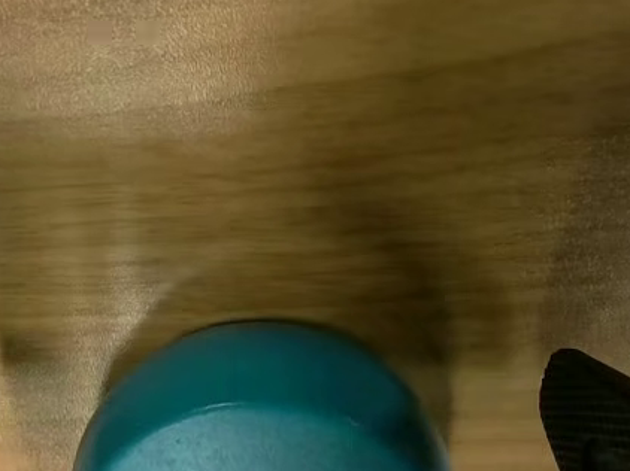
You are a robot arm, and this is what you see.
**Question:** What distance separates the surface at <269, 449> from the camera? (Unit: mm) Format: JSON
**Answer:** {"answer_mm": 84}

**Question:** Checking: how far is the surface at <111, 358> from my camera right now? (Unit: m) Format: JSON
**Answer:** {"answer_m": 0.100}

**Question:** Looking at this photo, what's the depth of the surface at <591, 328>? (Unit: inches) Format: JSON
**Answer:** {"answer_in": 4.1}

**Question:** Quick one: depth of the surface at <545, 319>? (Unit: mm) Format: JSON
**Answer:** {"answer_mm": 102}

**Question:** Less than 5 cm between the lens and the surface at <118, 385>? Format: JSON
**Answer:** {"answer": false}

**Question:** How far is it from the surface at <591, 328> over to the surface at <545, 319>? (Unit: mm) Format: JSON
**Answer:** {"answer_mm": 8}

